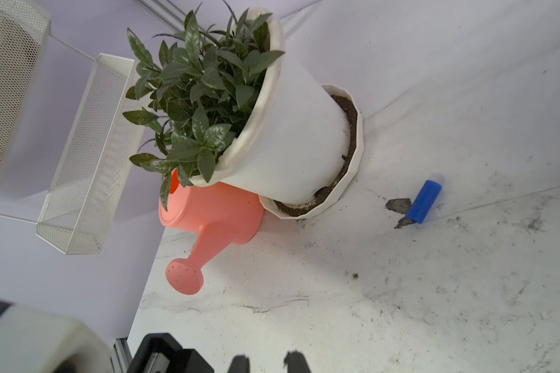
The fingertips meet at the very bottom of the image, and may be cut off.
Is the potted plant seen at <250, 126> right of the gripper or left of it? left
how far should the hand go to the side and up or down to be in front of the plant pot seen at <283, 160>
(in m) right by 0.014 m and up by 0.015 m
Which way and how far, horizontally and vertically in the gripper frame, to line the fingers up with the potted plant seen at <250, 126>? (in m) left by 0.014 m and up by 0.050 m
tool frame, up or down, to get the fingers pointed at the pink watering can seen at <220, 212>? down
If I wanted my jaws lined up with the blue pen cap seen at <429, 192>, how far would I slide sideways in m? right by 0.136 m
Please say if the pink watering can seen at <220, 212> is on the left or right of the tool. left
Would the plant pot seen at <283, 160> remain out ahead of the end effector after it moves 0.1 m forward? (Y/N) Y
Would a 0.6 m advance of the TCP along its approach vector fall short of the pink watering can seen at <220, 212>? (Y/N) N
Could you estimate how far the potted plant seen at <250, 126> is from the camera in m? 0.210 m
